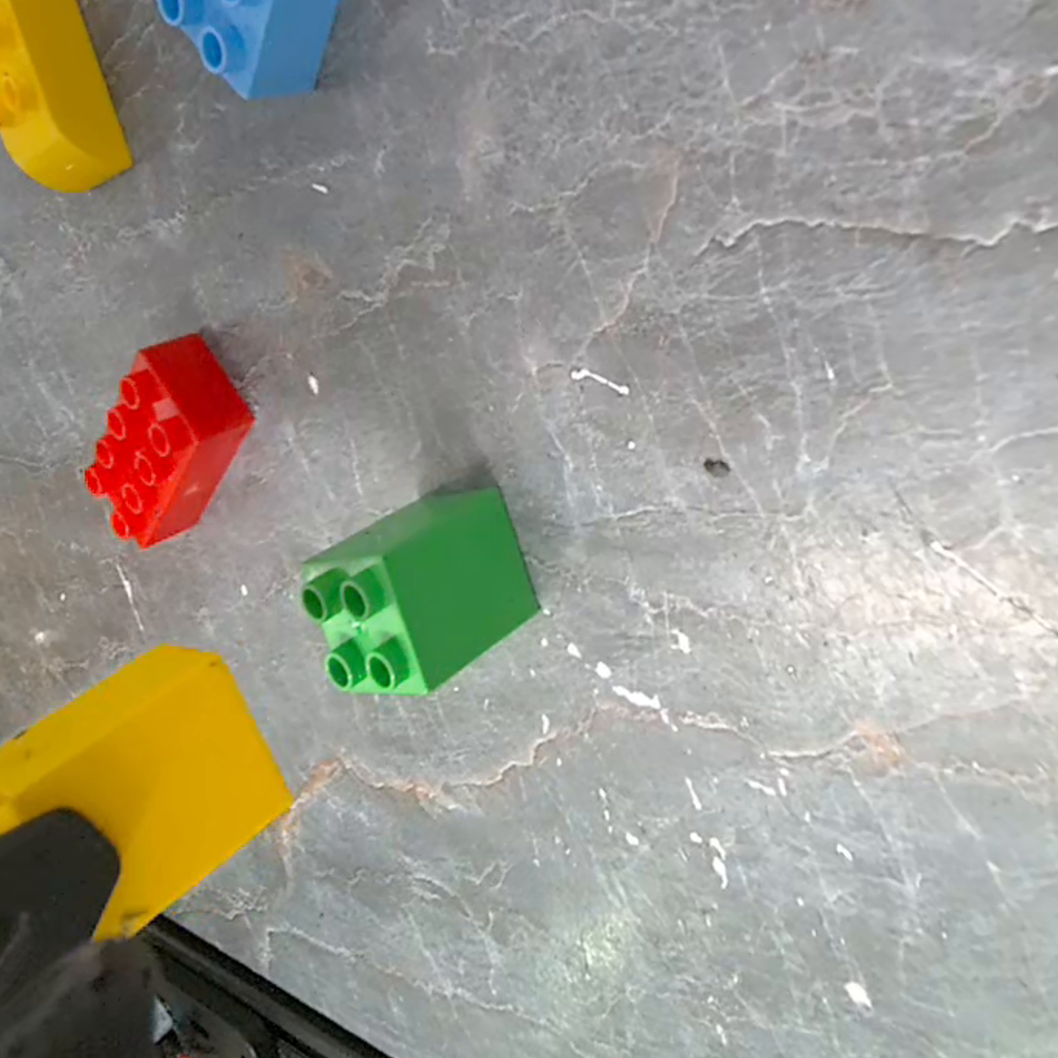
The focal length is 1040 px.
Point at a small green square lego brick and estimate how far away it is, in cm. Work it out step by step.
Pixel: (418, 594)
Edges: (389, 516), (450, 679)
Apparent size = √((450 − 389)² + (679 − 516)²) = 174 px
True size ≈ 3.7 cm
Depth = focal length × true size ÷ apparent size = 1040 × 3.7 ÷ 174 = 22.1 cm
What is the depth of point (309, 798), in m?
0.355
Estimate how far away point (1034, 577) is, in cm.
18.0
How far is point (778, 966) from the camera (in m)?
0.246
